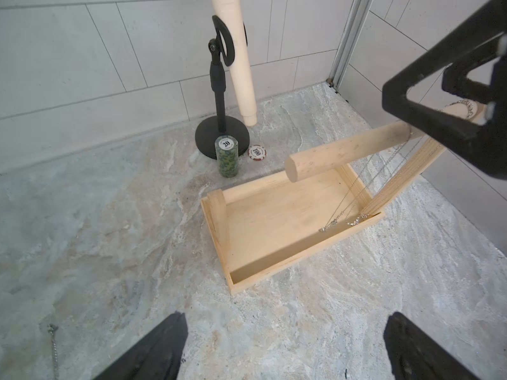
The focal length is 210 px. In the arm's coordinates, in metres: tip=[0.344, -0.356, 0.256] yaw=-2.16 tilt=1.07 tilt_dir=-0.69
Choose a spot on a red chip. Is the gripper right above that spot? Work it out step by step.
Red chip: pixel (256, 152)
Where the gripper would land: (255, 341)
Error right in the image ~ -0.024 m
Error up in the image ~ 0.317 m
Image right, in the arm's axes = (cos(yaw), sin(yaw)) = (cos(-2.16), sin(-2.16)) = (-0.556, -0.831)
Image up, in the arm's axes = (-sin(yaw), cos(yaw)) = (0.831, -0.556)
Move = error right * image right + error up * image up = -0.024 * (-0.556, -0.831) + 0.317 * (0.831, -0.556) = (0.277, -0.156) m
Target = tip + move = (0.344, -0.356) + (0.277, -0.156) = (0.621, -0.512) m
Distance to move = sqrt(0.277**2 + (-0.156)**2) = 0.318 m
Lined up (within 0.02 m)? 0.318 >= 0.02, so no
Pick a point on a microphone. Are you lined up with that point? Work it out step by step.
Microphone: pixel (240, 72)
Where the gripper would land: (255, 341)
Error right in the image ~ -0.054 m
Error up in the image ~ 0.307 m
Image right, in the arm's axes = (cos(yaw), sin(yaw)) = (cos(-2.16), sin(-2.16)) = (-0.556, -0.831)
Image up, in the arm's axes = (-sin(yaw), cos(yaw)) = (0.831, -0.556)
Move = error right * image right + error up * image up = -0.054 * (-0.556, -0.831) + 0.307 * (0.831, -0.556) = (0.285, -0.126) m
Target = tip + move = (0.344, -0.356) + (0.285, -0.126) = (0.629, -0.482) m
Distance to move = sqrt(0.285**2 + (-0.126)**2) = 0.312 m
Lined up (within 0.02 m)? 0.312 >= 0.02, so no
